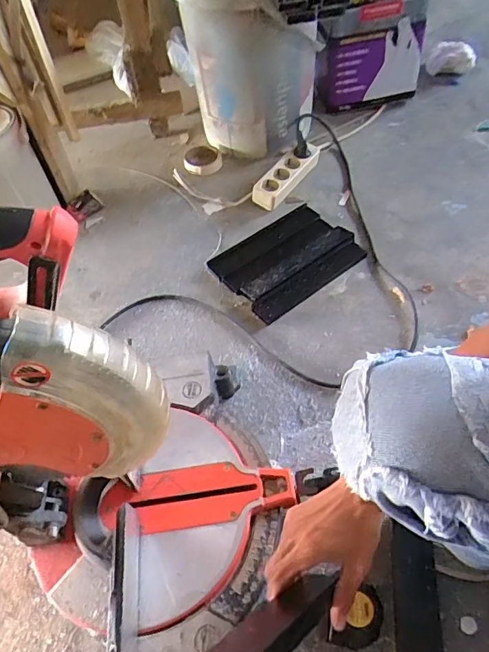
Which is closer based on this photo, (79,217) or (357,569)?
(357,569)

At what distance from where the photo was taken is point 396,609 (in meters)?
0.553

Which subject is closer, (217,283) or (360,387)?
(360,387)

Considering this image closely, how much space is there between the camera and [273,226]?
0.943 meters

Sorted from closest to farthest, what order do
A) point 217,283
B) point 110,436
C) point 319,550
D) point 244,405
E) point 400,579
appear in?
point 110,436 < point 319,550 < point 400,579 < point 244,405 < point 217,283

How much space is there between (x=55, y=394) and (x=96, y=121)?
0.975 metres

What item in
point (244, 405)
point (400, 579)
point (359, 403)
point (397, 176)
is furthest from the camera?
point (397, 176)

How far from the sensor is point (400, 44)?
1.027 meters

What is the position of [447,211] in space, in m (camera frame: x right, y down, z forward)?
(0.400, -0.227, 0.935)

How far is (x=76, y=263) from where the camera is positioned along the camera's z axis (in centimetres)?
93.1

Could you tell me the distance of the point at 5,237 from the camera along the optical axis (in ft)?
1.159

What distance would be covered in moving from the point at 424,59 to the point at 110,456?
3.758ft

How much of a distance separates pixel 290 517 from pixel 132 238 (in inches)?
26.85

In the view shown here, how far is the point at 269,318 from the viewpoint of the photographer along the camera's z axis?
2.697 feet

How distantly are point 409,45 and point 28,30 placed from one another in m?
0.776

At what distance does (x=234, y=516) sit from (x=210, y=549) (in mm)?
45

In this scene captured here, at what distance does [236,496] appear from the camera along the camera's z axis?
0.580 m

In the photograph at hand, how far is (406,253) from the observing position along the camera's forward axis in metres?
0.879

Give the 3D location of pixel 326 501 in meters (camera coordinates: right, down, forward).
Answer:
(0.083, 0.178, 0.483)

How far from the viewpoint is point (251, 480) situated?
59.1cm

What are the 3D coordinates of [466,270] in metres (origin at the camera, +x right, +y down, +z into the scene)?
(0.391, -0.097, 0.836)

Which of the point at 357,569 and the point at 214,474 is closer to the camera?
the point at 357,569

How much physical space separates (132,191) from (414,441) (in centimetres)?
96.5
